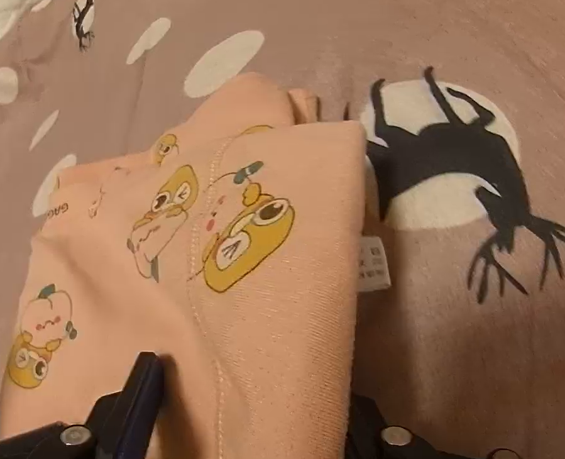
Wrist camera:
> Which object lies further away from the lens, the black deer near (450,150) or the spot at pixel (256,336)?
I'd go with the black deer near (450,150).
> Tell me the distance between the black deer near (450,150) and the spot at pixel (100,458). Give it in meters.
Best guess: 0.135 meters.
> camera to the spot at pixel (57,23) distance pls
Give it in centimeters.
46.1 centimeters, roughly.
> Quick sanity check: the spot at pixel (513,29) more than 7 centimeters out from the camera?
Yes.
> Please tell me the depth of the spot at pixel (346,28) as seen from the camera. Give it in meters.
It's roughly 0.193 meters from the lens.
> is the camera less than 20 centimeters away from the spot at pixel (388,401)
Yes.
